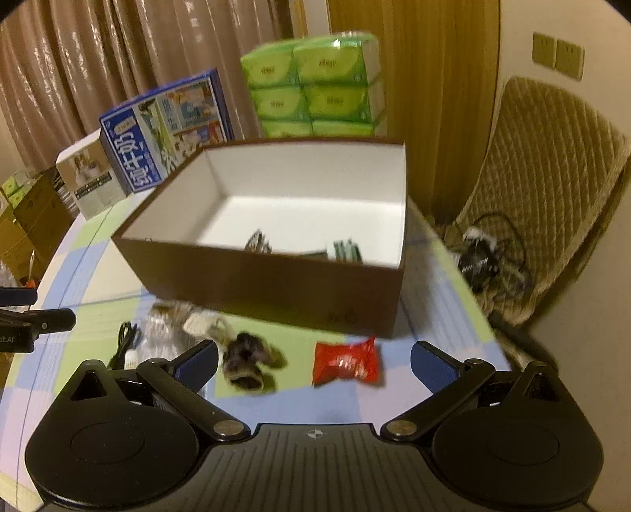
lens-to-spot at pixel <538, 242> distance: 57.9 cm
est. distance the spot at pixel <538, 242> to the spot at pixel <316, 292>: 64.1 cm
the spot at pixel <342, 351> distance to camera: 27.6 cm
camera distance the spot at pixel <252, 188> minus the spot at pixel <208, 438>: 45.0 cm
